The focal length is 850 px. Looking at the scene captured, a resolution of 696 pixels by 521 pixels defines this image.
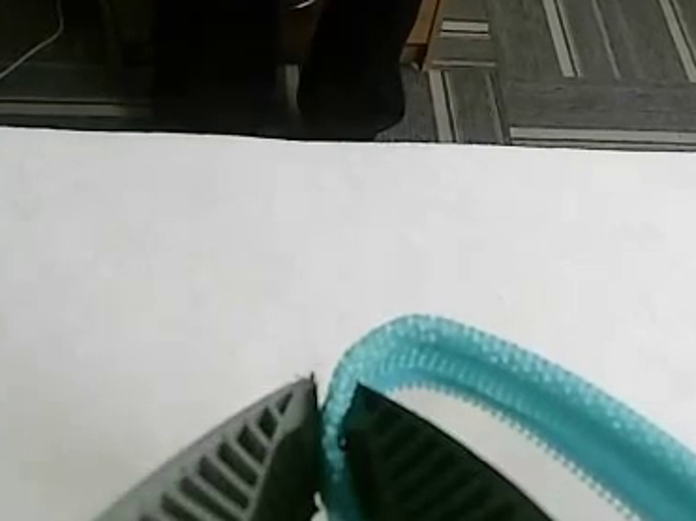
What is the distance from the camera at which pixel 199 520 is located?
0.101 metres

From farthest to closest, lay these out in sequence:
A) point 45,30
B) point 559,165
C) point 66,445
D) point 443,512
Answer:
1. point 45,30
2. point 559,165
3. point 66,445
4. point 443,512

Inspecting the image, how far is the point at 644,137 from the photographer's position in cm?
143.6

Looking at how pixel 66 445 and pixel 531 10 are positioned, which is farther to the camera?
pixel 531 10

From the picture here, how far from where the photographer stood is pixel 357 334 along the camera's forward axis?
32.1 centimetres

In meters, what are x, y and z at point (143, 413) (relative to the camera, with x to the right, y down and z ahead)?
(-0.071, 0.053, 0.300)

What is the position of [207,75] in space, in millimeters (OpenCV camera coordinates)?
(-185, -244, 1110)

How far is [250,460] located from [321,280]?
21.7 cm

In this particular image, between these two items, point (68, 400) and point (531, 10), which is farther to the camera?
point (531, 10)

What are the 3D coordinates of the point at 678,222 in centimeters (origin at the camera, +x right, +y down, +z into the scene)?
(14.1, -1.7, 36.0)

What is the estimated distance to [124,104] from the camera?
1316mm

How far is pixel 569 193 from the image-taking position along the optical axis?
1.177 feet

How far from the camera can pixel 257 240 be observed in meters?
0.332

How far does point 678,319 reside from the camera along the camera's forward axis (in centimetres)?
34.1

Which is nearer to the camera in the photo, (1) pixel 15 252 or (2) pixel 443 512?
(2) pixel 443 512

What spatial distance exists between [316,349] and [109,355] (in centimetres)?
7.4

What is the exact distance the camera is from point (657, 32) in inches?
61.23

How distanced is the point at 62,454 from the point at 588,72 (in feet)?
4.497

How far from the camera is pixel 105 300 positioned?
1.033ft

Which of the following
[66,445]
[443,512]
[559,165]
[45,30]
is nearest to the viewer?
[443,512]

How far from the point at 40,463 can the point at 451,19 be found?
53.17 inches

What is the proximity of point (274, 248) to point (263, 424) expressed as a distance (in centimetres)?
21.0

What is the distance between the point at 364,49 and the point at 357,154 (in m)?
0.814
